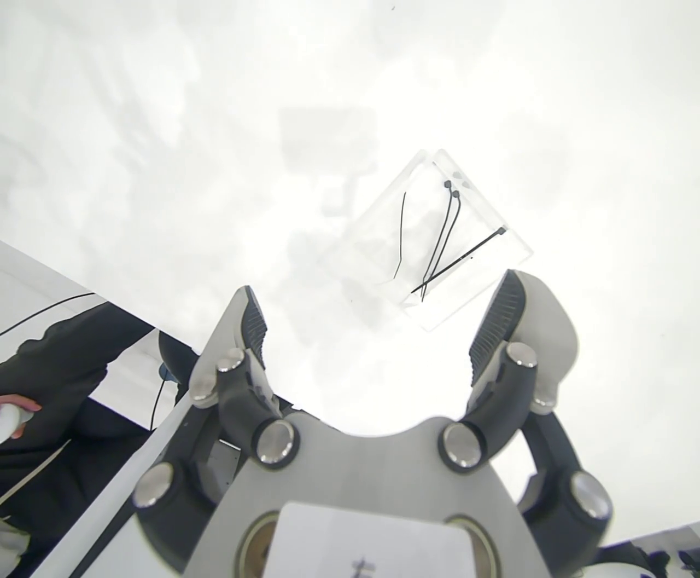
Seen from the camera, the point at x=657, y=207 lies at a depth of 184 mm.
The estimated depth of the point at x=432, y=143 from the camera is 171 mm.
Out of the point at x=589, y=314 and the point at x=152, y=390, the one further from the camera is the point at x=152, y=390.
